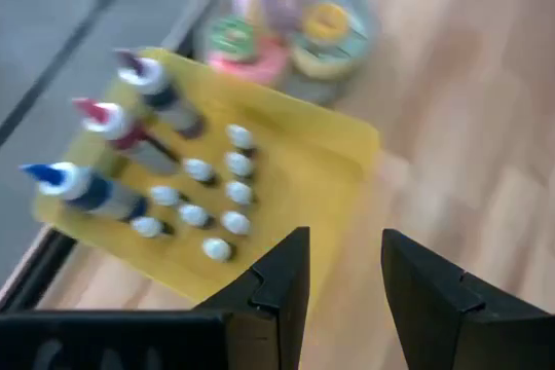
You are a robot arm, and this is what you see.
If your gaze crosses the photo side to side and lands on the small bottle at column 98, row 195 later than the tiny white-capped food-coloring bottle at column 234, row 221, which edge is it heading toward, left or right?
left
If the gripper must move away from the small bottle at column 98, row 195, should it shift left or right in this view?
right
